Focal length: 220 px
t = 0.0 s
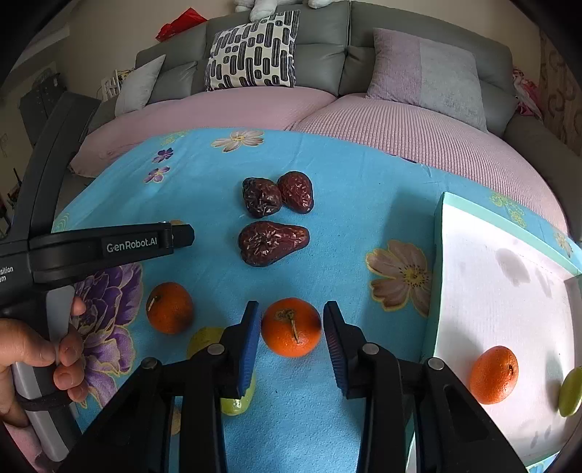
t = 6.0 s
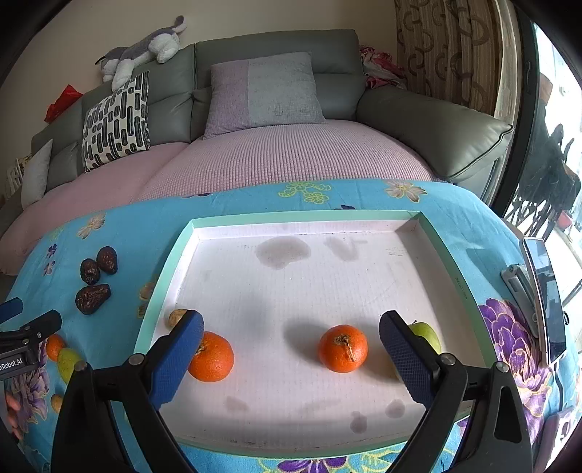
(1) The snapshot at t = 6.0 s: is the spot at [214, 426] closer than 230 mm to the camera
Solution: Yep
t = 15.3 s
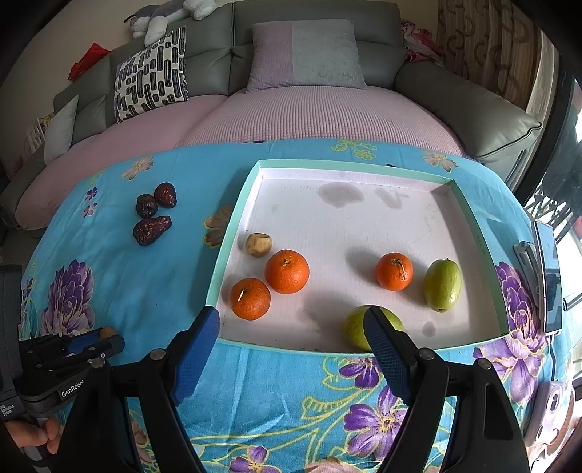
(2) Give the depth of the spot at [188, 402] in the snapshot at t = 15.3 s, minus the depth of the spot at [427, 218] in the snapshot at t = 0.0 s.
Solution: -51 mm
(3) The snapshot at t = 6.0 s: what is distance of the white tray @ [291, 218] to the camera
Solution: 253 mm
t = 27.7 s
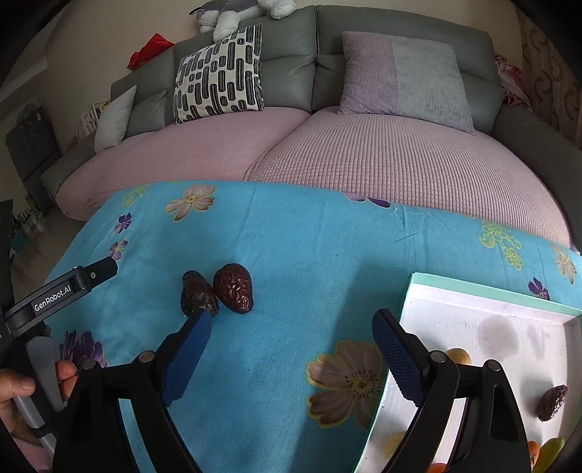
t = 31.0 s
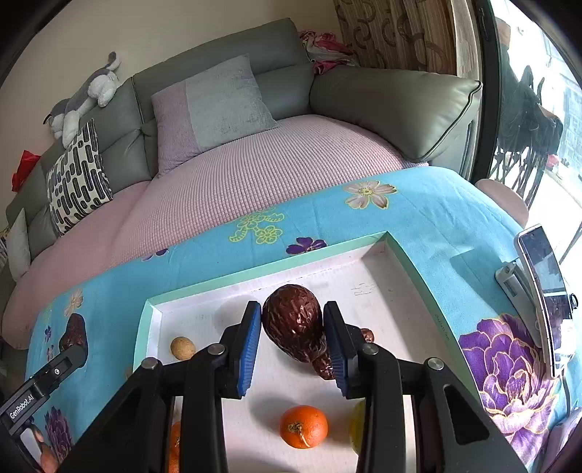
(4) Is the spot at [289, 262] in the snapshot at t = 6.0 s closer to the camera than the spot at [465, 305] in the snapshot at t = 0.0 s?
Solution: Nope
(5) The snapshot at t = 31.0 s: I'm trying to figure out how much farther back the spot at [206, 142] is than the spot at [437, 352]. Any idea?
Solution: 429 mm
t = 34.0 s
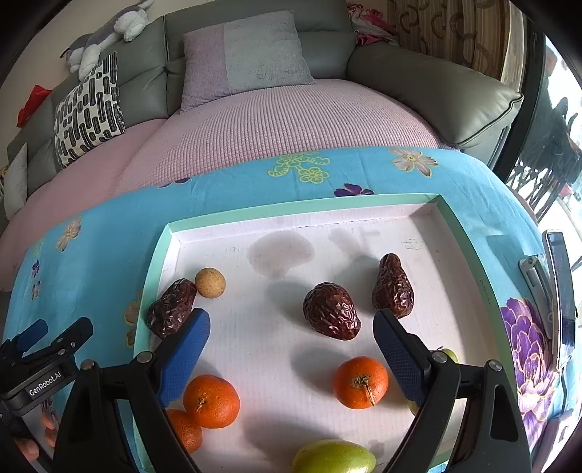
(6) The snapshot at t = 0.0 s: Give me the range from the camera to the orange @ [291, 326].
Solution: 113 mm
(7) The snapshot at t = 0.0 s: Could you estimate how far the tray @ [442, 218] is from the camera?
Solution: 152 mm
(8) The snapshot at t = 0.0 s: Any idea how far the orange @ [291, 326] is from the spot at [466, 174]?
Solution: 388 mm
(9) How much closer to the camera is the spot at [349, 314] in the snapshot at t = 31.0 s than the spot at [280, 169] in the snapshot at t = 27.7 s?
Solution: 168 mm
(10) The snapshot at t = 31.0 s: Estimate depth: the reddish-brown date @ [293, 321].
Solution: 105 mm
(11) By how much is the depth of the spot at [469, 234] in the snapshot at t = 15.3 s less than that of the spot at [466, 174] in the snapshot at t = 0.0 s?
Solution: 63 mm
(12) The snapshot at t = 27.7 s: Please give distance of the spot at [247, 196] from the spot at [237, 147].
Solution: 235 mm
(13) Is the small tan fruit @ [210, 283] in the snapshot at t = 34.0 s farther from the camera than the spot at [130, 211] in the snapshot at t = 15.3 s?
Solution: Nope
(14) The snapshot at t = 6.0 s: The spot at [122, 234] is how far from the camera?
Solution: 293 mm
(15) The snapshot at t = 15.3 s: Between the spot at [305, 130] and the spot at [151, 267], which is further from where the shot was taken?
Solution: The spot at [305, 130]
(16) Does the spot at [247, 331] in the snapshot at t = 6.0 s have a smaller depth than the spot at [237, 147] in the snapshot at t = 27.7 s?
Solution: Yep
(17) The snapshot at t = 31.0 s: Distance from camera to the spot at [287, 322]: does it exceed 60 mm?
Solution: Yep
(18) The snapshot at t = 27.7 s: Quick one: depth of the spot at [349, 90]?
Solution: 484 mm
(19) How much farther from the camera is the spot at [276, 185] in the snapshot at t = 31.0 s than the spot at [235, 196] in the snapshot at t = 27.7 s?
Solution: 102 mm
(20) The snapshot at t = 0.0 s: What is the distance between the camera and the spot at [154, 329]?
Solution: 136 mm
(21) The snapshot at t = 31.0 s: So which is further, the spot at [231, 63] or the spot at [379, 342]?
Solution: The spot at [231, 63]
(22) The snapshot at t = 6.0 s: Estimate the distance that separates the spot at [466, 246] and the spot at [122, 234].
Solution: 518 mm
